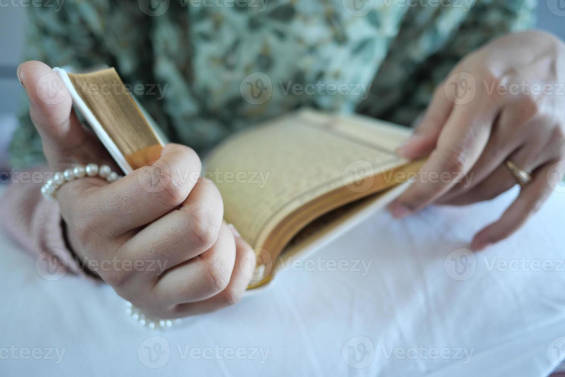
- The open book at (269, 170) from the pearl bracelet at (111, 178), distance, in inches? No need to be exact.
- Close to 3 inches.
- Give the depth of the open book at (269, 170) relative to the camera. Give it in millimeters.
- Estimated at 226 millimeters.
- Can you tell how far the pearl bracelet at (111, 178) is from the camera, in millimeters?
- Maybe 185 millimeters.
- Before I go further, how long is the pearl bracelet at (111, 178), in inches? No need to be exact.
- Probably 3 inches.
